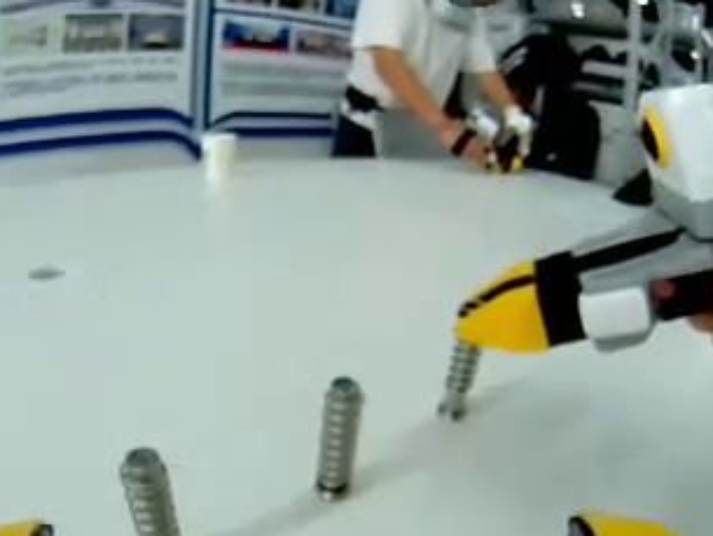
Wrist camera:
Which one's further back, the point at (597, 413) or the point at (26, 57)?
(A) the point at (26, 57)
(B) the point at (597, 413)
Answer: A
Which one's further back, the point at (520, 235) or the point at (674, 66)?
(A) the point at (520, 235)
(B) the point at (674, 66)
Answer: B
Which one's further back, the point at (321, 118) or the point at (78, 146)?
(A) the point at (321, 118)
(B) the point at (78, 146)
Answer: A
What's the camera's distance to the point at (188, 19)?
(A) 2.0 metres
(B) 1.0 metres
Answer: A
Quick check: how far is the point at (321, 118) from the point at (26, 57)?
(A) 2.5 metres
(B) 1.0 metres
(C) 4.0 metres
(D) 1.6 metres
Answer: D
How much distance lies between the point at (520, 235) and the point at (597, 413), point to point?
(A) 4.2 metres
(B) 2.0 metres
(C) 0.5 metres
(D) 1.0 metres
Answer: C
